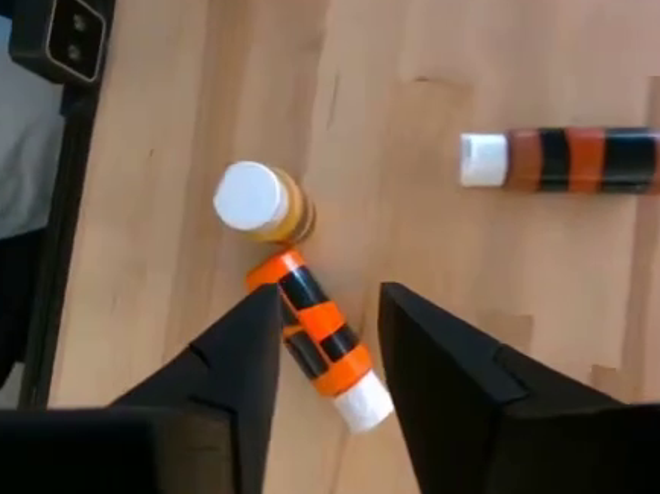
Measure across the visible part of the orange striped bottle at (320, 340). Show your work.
Actual size ≈ 9.8 cm
Opposite edges: (264, 261), (379, 422)
Size in the image = sqrt((379 - 264)^2 + (422 - 261)^2) = 198 px
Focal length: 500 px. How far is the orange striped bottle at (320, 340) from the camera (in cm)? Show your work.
Depth = focal length * actual size / size in the image = 500 * 9.8 / 198 = 24.7 cm
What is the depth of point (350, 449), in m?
0.272
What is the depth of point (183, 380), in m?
0.064
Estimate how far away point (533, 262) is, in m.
0.263
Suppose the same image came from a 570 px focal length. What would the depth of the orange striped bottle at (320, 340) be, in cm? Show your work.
Depth = focal length * actual size / size in the image = 570 * 9.8 / 198 = 28.2 cm
